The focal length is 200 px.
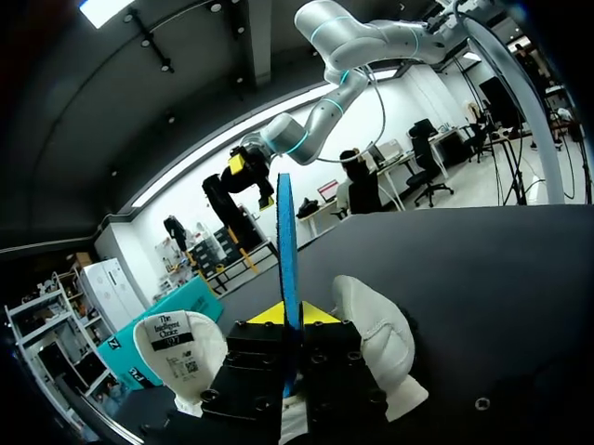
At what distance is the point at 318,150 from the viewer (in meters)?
0.584

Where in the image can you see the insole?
(287, 242)

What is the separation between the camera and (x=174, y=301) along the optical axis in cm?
41.1

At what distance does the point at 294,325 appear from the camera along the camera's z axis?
0.088 meters

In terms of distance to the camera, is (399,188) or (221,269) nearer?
(221,269)

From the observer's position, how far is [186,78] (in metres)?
1.911

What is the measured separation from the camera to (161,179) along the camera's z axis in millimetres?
2606

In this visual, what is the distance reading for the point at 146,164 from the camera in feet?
8.438

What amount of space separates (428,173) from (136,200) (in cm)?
468.2

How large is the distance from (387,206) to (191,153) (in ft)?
11.301

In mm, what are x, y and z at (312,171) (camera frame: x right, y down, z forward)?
(264, -853, 3195)

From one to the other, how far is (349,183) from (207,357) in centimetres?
207.0

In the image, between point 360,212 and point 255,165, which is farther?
point 360,212

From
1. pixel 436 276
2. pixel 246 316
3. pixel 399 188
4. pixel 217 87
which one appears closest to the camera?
pixel 436 276

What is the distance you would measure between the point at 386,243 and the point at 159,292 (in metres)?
3.740

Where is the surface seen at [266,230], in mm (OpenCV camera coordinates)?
(-492, 134, 3127)

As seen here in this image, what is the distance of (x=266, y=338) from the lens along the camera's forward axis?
0.232 ft

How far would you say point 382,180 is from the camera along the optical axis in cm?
312.2
